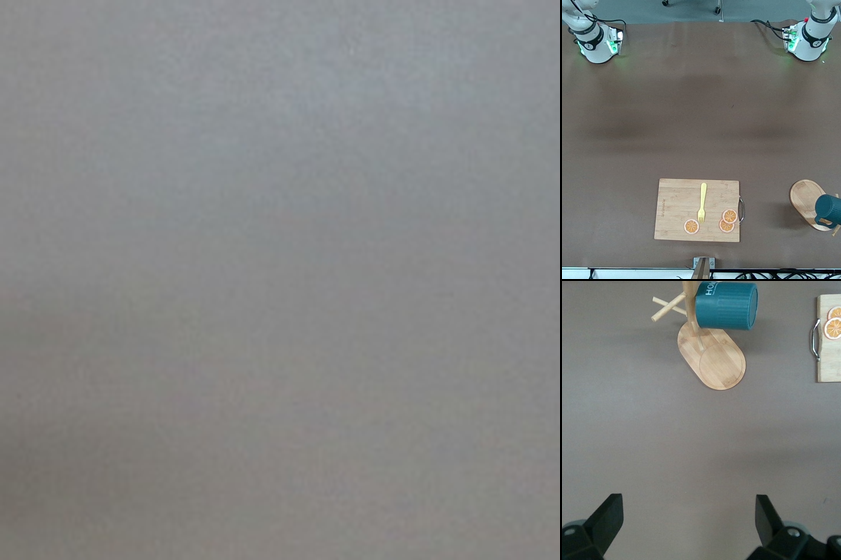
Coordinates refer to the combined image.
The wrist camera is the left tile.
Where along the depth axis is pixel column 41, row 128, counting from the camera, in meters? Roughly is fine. 0.60 m
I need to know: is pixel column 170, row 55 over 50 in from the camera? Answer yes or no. no
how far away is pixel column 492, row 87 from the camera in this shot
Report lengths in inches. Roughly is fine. 25 in
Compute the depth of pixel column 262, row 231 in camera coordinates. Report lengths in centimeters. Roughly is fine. 62 cm
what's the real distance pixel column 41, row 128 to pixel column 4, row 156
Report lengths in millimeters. 26 mm
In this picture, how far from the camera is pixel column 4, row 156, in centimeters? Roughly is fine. 60 cm
